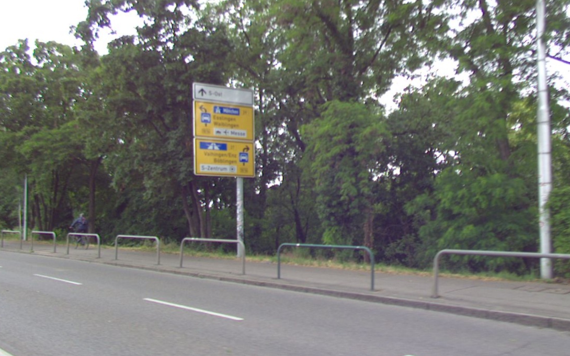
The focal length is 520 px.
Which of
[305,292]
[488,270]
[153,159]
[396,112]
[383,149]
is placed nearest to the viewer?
[305,292]

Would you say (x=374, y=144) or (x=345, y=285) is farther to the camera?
(x=374, y=144)

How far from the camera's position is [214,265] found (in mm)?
16665

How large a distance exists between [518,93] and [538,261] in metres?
5.23

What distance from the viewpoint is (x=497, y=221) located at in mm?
13549

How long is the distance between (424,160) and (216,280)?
19.9 meters

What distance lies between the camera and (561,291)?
953 cm

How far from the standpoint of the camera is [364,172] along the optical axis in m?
15.9

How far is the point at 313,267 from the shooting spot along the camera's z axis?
597 inches

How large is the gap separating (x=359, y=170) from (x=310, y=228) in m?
31.2

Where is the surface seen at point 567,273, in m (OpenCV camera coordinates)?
(6.75, 2.21, 11.94)

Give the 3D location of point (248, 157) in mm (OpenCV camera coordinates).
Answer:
(-1317, -731, 19561)

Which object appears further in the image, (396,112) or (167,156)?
(396,112)

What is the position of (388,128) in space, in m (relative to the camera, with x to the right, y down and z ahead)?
(3.25, -1.49, 16.28)

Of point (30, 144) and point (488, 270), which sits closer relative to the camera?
point (488, 270)

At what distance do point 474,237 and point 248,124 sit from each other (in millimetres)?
9372

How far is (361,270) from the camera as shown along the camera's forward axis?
45.9 ft

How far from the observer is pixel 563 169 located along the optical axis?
17.1 metres

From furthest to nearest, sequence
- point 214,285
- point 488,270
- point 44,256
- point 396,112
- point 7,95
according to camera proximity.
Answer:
point 7,95 > point 396,112 > point 44,256 > point 488,270 > point 214,285

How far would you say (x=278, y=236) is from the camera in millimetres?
47210

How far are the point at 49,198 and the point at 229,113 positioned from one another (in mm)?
21907

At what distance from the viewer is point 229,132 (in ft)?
63.4

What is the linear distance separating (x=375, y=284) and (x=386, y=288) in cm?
73
